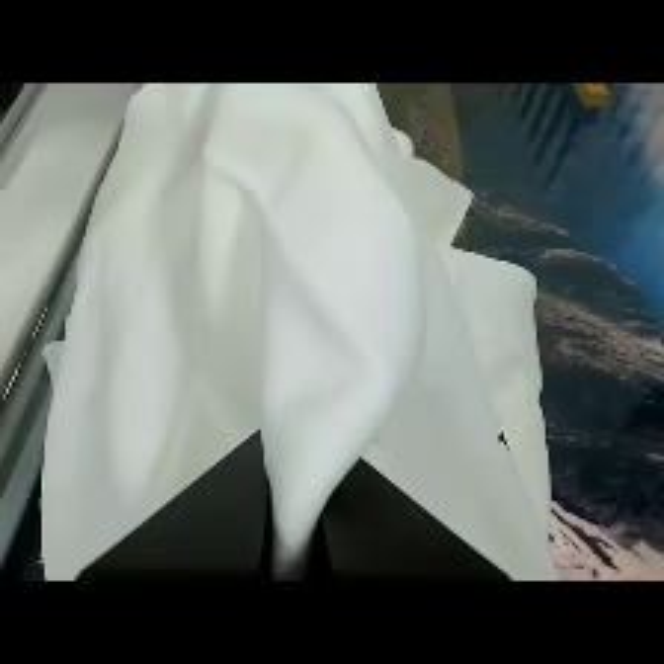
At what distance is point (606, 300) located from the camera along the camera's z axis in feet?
1.709

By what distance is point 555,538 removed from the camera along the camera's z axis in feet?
1.313

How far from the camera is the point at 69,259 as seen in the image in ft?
1.622

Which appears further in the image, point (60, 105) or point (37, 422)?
point (60, 105)

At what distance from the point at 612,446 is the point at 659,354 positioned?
9.5 centimetres

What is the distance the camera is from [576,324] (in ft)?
1.656

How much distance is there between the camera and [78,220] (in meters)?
0.515

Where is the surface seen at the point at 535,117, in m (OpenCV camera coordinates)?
(0.238, -0.242, 0.657)

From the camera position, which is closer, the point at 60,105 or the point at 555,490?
the point at 555,490

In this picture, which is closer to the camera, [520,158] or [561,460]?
[561,460]

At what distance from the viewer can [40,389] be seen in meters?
0.425

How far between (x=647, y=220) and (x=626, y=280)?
77 mm

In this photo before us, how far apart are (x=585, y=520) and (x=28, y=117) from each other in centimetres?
53.0

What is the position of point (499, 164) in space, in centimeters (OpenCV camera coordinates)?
(19.1, -18.3, 61.3)

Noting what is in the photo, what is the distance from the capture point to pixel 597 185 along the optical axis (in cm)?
60.0

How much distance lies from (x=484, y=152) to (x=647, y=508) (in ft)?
1.158

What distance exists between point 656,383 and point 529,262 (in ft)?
0.438

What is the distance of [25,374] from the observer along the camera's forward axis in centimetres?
43.1

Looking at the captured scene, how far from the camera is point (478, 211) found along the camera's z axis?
0.572 m

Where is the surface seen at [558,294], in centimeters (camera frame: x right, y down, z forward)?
(20.8, -5.6, 52.2)

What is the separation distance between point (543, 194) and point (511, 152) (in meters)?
0.059
